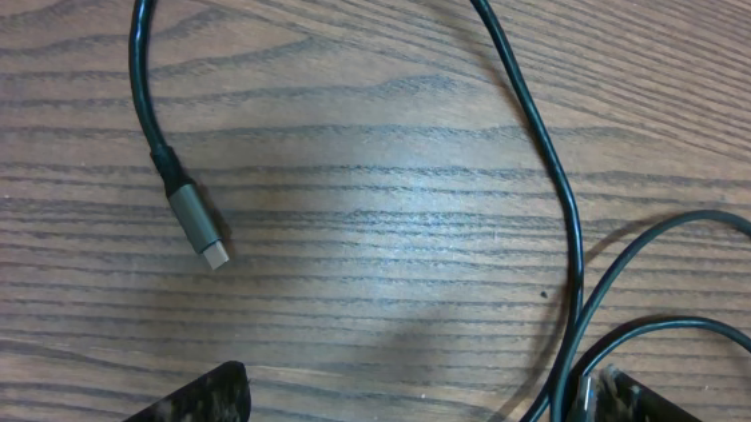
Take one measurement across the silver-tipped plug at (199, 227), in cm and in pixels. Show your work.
True size ~ 2.7 cm
Endpoints: (179, 189), (219, 265)
Apparent size = sqrt((219 - 179)**2 + (265 - 189)**2) = 86 px
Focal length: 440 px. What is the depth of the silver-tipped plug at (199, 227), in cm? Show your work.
Distance from the camera = focal length * true size / apparent size = 440 * 2.7 / 86 = 13.8 cm
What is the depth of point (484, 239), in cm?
17.3
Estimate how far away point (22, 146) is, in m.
0.136
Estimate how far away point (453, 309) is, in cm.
17.0
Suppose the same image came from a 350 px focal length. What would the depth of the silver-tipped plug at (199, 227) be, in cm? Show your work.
Distance from the camera = focal length * true size / apparent size = 350 * 2.7 / 86 = 11.0 cm
